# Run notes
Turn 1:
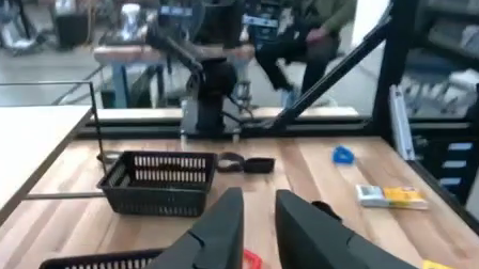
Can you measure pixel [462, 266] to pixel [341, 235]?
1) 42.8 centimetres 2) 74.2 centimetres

1

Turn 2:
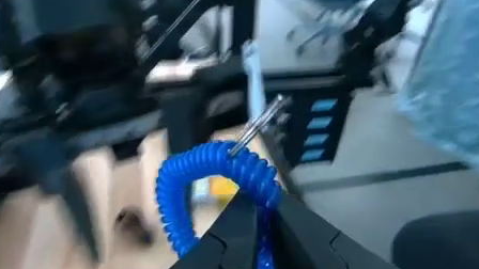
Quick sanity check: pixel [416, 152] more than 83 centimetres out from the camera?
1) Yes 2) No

1

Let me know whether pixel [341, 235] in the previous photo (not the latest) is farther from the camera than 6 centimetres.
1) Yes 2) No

1

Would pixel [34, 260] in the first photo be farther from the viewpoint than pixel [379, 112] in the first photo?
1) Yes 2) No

2

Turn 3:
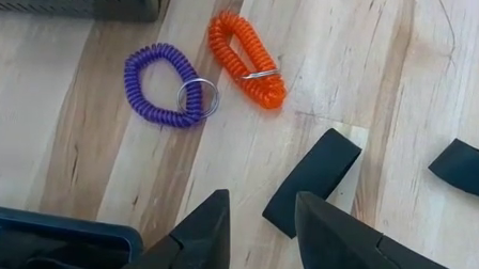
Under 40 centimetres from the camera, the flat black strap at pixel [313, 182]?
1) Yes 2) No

1

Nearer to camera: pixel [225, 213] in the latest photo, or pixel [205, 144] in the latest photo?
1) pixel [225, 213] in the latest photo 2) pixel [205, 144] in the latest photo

1

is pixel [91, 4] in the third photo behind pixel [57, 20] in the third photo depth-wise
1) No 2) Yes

1

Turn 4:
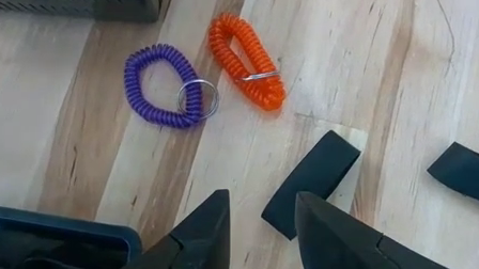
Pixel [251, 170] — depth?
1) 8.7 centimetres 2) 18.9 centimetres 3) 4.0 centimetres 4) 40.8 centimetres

2

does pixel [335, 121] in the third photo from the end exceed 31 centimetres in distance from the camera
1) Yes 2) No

1

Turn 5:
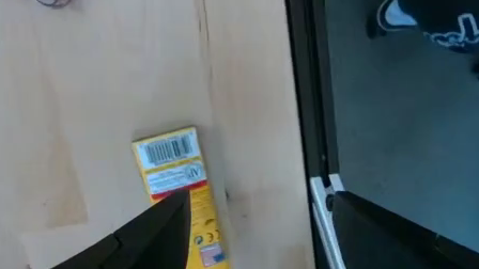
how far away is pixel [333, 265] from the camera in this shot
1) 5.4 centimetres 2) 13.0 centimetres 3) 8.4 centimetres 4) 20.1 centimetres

4

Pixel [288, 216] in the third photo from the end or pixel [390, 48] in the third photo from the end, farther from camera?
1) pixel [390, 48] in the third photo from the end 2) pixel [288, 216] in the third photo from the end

1

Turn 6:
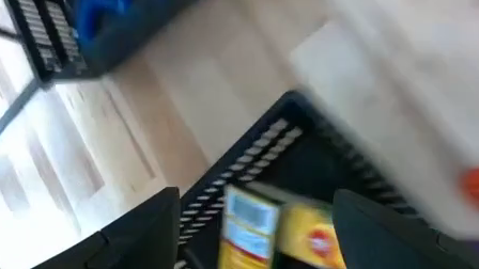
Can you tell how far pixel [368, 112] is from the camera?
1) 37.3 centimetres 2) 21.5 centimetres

2

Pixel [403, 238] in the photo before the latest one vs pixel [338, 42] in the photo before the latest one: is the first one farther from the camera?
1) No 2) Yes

1

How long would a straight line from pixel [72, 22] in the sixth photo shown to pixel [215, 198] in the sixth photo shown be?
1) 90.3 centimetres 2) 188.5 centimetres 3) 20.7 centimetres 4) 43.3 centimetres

3

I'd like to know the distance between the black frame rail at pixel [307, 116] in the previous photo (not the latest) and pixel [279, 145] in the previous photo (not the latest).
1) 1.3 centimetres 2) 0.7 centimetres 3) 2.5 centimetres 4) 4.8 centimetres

3

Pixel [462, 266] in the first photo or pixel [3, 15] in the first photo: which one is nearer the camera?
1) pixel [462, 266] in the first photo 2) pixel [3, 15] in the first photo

1

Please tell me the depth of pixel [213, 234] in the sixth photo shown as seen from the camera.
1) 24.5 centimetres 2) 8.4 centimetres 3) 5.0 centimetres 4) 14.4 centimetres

1

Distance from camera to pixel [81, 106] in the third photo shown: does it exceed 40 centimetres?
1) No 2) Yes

1

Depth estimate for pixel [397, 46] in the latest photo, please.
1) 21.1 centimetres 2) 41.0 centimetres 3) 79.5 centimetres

1

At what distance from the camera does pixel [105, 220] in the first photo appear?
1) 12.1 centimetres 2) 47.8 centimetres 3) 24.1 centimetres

2

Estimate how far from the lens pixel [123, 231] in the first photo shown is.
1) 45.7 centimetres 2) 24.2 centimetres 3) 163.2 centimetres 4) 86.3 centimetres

1

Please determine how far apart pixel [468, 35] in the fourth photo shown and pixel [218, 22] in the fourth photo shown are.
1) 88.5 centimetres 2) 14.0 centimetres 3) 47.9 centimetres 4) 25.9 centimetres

2

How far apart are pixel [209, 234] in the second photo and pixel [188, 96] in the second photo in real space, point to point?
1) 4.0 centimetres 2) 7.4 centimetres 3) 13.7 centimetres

3

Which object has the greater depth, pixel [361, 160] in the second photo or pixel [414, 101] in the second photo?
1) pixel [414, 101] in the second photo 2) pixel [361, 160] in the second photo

1

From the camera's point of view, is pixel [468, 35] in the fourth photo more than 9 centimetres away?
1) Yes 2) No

1

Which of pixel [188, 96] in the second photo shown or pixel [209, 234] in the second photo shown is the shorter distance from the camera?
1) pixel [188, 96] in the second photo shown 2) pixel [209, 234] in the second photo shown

2

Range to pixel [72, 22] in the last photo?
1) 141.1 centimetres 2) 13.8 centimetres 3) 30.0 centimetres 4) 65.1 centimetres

3

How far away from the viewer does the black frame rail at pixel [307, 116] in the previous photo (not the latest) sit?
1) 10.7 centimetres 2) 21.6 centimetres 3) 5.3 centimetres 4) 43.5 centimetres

2

